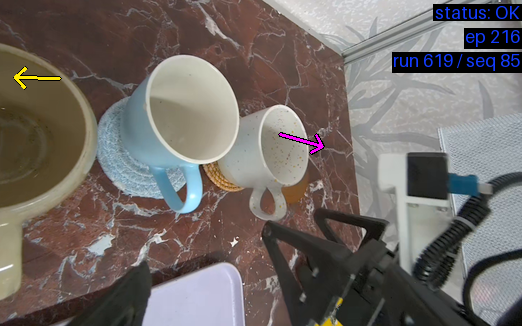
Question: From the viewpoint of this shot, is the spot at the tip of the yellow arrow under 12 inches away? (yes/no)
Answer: Yes.

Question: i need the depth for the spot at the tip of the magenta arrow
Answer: 21.0 inches.

